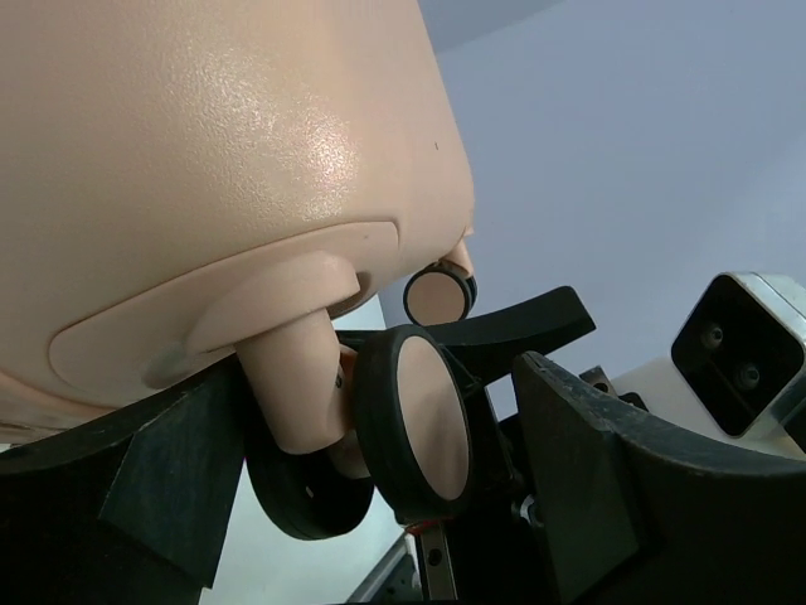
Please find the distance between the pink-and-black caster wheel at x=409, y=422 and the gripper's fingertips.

Approx. 3.3 cm.

